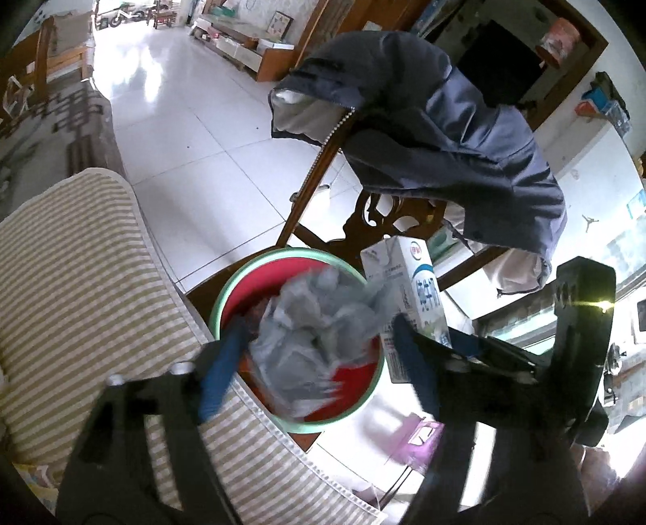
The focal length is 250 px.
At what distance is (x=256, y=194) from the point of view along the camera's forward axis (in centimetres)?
123.3

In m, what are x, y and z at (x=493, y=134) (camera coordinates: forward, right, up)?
(0.263, 0.246, 0.170)

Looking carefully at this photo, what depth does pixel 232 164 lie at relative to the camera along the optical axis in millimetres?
1270

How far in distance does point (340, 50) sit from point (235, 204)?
3.126ft

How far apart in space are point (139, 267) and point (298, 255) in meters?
0.214

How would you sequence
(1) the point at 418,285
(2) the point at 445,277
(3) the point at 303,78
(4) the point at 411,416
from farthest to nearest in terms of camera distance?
(4) the point at 411,416, (2) the point at 445,277, (3) the point at 303,78, (1) the point at 418,285

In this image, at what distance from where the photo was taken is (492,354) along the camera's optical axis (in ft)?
0.515

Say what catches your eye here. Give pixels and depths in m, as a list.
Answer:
- red bin (354, 387): 0.318 m

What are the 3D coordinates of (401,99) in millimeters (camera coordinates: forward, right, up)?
(309, 120, 232)

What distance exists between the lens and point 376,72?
0.309 meters

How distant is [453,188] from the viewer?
34.6 centimetres

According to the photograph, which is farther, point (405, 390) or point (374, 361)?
point (405, 390)

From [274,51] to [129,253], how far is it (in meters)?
2.357

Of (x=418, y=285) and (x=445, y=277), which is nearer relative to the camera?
(x=418, y=285)

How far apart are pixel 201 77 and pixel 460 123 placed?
233.7cm

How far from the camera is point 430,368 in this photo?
77mm

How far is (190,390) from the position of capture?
0.222 feet

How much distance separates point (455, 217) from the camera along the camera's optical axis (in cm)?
42.7
